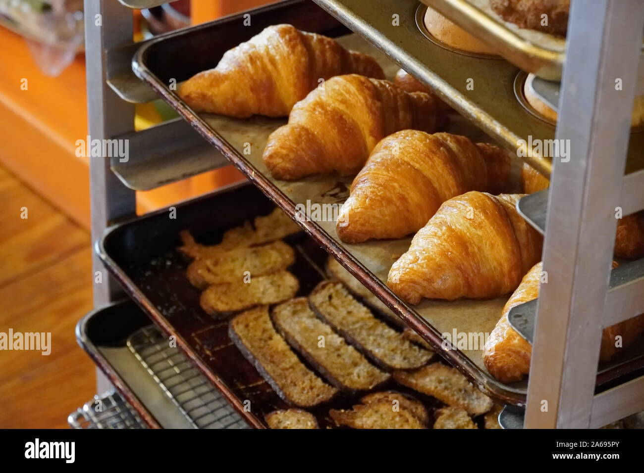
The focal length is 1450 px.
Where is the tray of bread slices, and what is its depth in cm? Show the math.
Location: (283, 321)
Endpoints: (118, 224), (495, 427)
Apparent size = √((495 − 118)² + (427 − 224)²) = 428 px
Actual size ≈ 35.0 cm
Depth = focal length × actual size ÷ apparent size = 1450 × 35.0 ÷ 428 = 118.6 cm
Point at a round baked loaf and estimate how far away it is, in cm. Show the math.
Location: (453, 34)
Endpoints: (425, 17), (495, 54)
Apparent size = √((495 − 425)² + (54 − 17)²) = 79 px
Actual size ≈ 5.0 cm
Depth = focal length × actual size ÷ apparent size = 1450 × 5.0 ÷ 79 = 91.8 cm
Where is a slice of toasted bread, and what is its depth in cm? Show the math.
Location: (365, 329)
Endpoints: (313, 290), (418, 366)
Apparent size = √((418 − 313)² + (366 − 290)²) = 130 px
Actual size ≈ 10.5 cm
Depth = focal length × actual size ÷ apparent size = 1450 × 10.5 ÷ 130 = 117.1 cm
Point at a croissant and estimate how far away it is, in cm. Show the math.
Location: (272, 72)
Endpoints: (181, 96), (374, 59)
Apparent size = √((374 − 181)² + (96 − 59)²) = 197 px
Actual size ≈ 14.9 cm
Depth = focal length × actual size ÷ apparent size = 1450 × 14.9 ÷ 197 = 109.7 cm
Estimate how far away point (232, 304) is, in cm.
119.7
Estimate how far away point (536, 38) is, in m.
0.81
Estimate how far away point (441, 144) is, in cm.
100.3
